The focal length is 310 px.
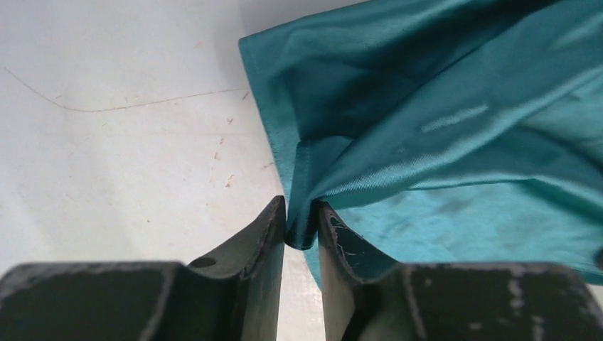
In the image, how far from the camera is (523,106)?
161 millimetres

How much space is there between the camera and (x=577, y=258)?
230mm

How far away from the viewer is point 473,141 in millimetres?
165

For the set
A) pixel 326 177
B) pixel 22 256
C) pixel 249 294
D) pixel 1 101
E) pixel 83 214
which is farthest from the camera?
pixel 22 256

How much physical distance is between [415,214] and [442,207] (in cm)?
1.9

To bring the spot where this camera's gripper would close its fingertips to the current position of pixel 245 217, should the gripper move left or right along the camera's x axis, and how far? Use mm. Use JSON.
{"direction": "left", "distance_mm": 41}

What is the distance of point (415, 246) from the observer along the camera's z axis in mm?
230

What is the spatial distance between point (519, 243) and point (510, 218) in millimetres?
26

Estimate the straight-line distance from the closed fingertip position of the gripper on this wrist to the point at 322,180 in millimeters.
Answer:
18

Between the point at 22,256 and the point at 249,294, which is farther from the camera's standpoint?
the point at 22,256

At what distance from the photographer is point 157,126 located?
193 mm

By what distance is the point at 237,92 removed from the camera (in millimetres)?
182

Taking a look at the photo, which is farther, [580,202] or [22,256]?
[22,256]

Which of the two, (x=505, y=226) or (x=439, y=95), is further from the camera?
(x=505, y=226)

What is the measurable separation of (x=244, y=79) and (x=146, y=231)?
5.63 inches

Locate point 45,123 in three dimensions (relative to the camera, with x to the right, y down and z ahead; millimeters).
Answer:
(-166, -31, 194)

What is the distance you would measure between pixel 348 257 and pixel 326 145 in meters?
0.102

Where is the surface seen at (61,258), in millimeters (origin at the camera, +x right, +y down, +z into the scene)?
(-200, 72, 250)

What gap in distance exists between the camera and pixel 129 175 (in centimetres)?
21.1

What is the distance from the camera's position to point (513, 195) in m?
0.204

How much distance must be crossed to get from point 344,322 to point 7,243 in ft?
0.993

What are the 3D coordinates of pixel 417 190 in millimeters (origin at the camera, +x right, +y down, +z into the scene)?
(76, 12, 202)

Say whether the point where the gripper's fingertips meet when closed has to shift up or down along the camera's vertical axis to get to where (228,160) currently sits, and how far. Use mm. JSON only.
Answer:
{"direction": "up", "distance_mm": 26}

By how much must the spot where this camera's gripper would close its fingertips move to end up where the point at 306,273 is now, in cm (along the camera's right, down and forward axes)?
(0.4, 6.6, 10.1)

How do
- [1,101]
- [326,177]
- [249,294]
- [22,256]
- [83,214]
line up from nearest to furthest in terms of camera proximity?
[249,294]
[326,177]
[1,101]
[83,214]
[22,256]

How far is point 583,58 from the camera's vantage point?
0.155 m

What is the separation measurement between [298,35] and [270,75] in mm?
26
